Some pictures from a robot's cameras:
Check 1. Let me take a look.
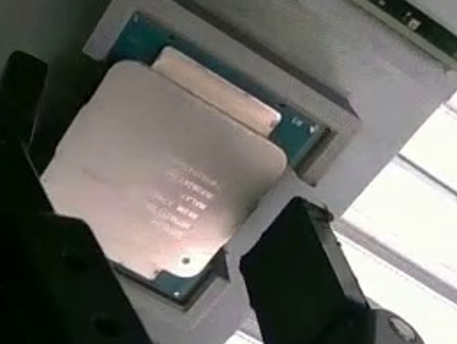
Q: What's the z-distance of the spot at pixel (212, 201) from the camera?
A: 15.1 centimeters
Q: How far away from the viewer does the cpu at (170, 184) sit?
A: 14.7 centimeters
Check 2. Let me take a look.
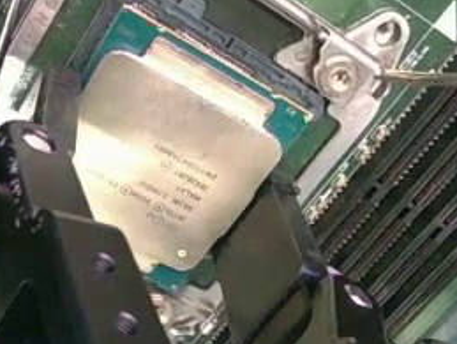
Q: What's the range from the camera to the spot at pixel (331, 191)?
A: 17.1 centimeters
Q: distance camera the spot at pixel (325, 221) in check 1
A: 15.4 centimeters
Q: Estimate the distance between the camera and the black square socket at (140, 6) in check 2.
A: 14.0 centimeters
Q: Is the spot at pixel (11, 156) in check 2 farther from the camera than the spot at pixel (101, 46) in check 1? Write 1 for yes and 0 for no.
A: 0
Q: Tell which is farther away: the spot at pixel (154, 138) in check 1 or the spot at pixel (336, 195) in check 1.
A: The spot at pixel (336, 195) in check 1
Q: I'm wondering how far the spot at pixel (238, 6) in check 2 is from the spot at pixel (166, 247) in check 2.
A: 5.3 centimeters
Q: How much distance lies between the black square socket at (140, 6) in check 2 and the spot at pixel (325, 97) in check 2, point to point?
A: 4.7 centimeters
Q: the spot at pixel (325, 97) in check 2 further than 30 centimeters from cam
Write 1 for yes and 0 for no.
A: 0
